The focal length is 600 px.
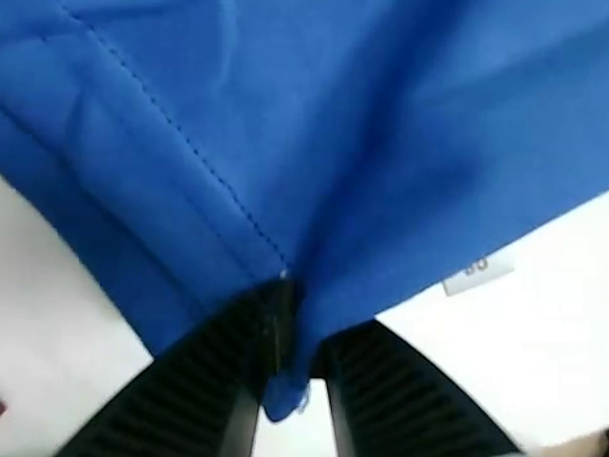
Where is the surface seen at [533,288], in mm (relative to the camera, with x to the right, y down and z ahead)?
(60, 15, 155)

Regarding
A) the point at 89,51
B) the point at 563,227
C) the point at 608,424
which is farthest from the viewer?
the point at 608,424

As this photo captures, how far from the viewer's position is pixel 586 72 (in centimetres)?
11.2

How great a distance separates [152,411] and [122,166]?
0.044 meters

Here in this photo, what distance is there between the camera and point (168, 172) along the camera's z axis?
0.366 ft

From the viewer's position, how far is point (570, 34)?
0.354ft

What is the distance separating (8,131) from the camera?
0.347ft

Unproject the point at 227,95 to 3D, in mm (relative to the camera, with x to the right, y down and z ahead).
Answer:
(-14, -23, 105)

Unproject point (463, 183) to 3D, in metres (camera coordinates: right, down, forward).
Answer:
(0.031, -0.009, 0.116)

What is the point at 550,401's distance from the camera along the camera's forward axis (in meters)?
0.191

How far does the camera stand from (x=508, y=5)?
0.336ft

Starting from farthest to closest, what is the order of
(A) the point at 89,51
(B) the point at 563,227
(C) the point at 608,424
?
(C) the point at 608,424
(B) the point at 563,227
(A) the point at 89,51

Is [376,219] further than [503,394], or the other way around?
[503,394]

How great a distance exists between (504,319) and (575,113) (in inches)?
2.62

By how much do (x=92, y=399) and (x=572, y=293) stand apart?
5.10 inches

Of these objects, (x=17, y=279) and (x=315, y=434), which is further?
(x=315, y=434)

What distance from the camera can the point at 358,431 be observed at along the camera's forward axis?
8.8cm

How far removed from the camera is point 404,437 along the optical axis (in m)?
0.086

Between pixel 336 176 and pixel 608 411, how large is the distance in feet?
0.470

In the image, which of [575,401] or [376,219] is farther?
[575,401]

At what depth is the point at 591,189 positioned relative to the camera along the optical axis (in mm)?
122

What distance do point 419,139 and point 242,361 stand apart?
53 mm

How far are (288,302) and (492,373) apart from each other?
85mm
